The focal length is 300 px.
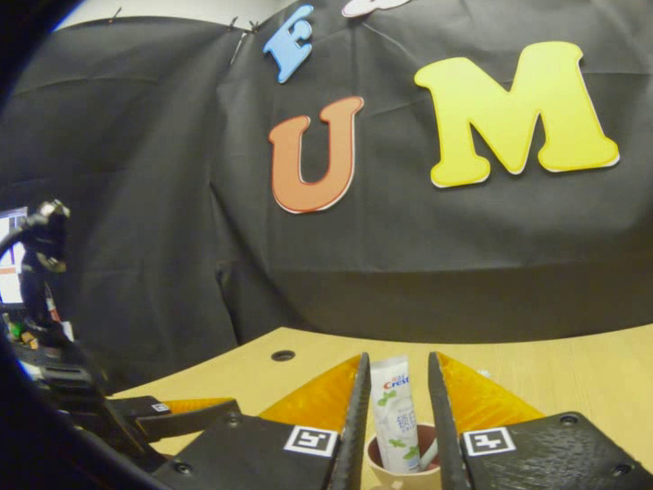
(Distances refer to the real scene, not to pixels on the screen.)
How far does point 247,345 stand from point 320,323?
192mm

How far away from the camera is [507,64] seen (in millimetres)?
359

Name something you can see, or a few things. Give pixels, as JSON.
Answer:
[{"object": "cup", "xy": [406, 482]}]

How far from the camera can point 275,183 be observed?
28.82 inches

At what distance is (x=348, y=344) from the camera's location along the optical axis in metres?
0.573

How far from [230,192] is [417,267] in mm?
646

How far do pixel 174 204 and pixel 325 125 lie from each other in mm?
613

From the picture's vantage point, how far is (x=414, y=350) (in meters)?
0.489

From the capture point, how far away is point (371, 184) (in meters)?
0.545

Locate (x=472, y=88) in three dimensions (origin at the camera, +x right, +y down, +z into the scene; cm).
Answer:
(25.1, -33.4, 40.8)

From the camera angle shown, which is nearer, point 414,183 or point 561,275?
point 561,275

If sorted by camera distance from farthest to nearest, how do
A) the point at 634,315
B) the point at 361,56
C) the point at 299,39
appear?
the point at 299,39
the point at 361,56
the point at 634,315

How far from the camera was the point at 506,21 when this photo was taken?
33.9cm

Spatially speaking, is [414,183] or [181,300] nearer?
[414,183]

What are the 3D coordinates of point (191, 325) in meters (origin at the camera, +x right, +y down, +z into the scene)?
(-0.484, 0.307, 0.877)

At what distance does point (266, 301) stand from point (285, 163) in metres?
0.418

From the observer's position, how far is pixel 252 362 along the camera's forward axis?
0.545m

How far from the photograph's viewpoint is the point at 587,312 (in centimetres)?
31.2
